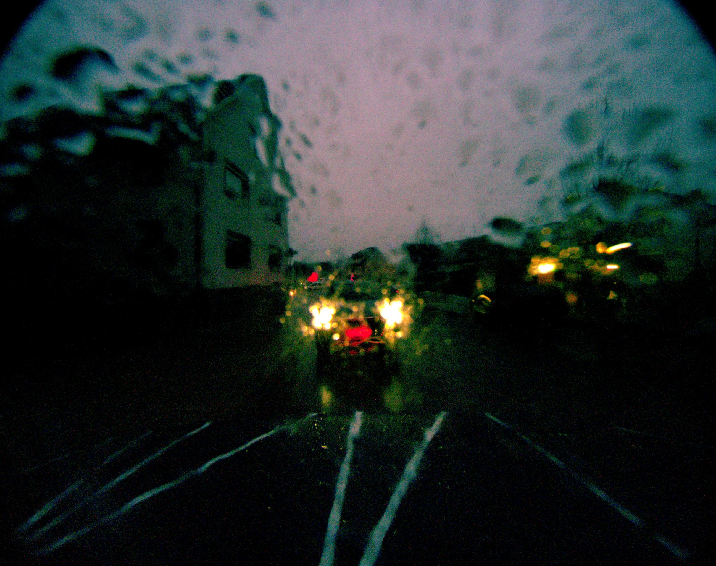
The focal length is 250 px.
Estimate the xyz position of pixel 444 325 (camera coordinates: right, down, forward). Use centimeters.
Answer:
(332, 155, 980)

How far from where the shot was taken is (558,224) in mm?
41877

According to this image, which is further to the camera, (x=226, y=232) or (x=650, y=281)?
(x=650, y=281)

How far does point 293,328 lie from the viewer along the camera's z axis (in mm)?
9415

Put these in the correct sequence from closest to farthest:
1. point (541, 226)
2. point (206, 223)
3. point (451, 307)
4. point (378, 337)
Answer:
point (378, 337)
point (206, 223)
point (451, 307)
point (541, 226)

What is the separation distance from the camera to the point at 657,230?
1962 cm

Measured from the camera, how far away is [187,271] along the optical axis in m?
8.35

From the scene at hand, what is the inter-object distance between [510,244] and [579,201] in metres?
38.1

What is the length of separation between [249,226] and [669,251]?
2932 cm

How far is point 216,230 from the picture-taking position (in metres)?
8.92

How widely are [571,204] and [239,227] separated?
11586mm

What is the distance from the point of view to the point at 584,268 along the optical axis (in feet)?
45.9

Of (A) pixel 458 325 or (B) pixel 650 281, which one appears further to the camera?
(B) pixel 650 281

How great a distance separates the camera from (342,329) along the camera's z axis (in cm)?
520

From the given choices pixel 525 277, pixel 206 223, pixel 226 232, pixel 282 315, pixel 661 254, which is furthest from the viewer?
pixel 661 254

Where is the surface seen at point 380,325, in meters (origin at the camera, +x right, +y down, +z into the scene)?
(0.45, 0.83, 5.32)

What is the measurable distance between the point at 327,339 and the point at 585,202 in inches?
322

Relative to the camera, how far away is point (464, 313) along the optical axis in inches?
518

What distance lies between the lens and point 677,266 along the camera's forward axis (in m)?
18.6

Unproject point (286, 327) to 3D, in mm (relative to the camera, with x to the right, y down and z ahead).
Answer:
(-2742, 1588, 9482)

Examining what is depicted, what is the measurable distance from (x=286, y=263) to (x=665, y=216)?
2832 centimetres

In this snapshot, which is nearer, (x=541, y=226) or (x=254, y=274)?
(x=254, y=274)

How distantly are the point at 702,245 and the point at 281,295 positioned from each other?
29964 mm
